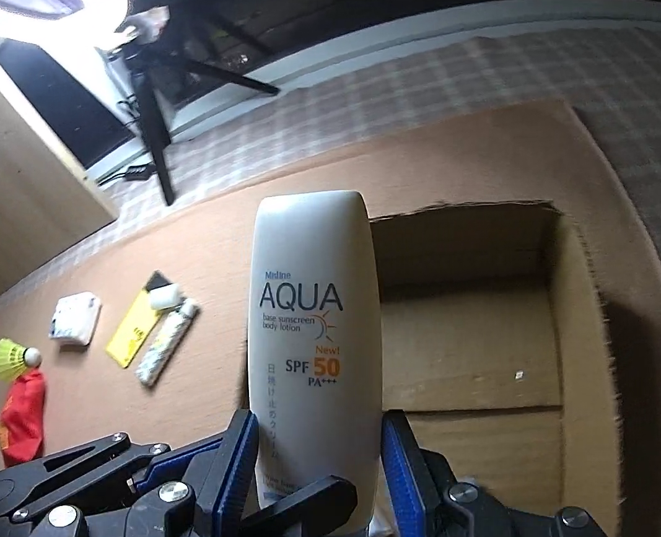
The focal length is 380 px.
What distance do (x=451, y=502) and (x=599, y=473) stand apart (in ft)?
0.368

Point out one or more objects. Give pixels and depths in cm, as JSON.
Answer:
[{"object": "red pouch", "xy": [21, 419], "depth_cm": 33.1}, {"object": "box", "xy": [477, 338], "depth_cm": 22.0}, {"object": "white packet", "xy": [74, 319], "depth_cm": 37.5}, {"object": "tan mat", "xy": [204, 227], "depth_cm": 39.0}, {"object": "yellow shuttlecock", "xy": [12, 360], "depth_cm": 40.4}, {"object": "yellow card", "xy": [133, 335], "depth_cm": 35.6}]

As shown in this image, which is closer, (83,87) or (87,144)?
(83,87)

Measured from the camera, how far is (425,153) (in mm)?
322

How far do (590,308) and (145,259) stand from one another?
0.426 metres

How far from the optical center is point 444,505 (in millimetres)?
70

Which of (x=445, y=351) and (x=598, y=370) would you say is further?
(x=445, y=351)

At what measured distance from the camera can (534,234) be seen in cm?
19.6

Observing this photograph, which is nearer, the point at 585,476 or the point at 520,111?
the point at 585,476

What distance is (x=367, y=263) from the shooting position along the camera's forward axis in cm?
10.9

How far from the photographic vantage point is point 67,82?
43.5 centimetres

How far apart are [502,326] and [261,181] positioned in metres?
0.275

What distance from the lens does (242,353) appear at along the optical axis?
291 millimetres

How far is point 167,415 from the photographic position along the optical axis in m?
0.291

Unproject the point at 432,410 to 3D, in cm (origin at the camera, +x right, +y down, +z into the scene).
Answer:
(6.1, 8.2, 21.0)

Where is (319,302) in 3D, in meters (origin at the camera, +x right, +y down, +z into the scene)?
(-0.003, 0.009, 0.103)

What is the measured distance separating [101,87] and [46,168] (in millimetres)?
136

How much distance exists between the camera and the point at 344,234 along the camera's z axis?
10.6 cm
